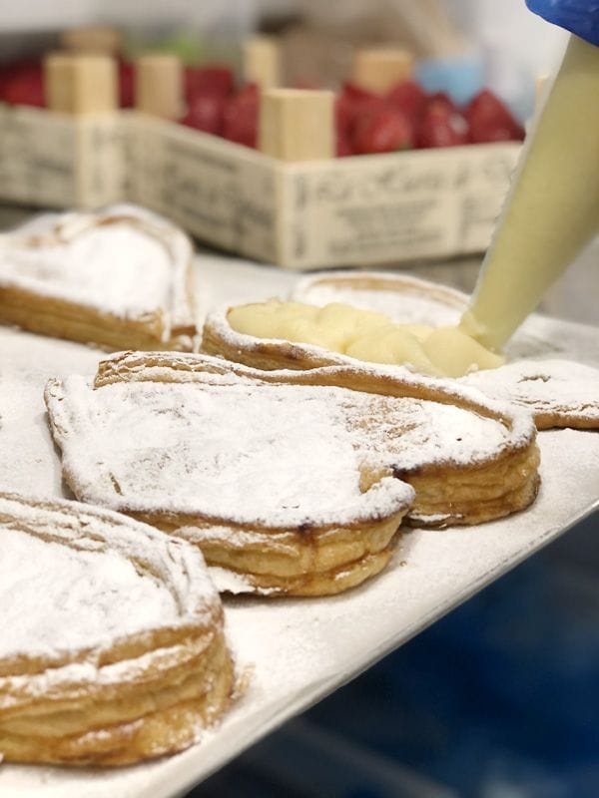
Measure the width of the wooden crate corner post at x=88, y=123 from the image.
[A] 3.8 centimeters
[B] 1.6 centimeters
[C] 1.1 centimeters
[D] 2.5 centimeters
A
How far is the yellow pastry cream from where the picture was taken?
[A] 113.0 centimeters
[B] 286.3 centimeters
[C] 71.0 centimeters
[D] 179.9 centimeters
C
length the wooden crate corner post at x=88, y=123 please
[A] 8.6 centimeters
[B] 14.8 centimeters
A
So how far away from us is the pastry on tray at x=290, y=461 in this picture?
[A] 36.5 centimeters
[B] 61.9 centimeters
B
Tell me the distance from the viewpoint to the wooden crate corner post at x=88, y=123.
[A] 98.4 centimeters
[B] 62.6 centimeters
A
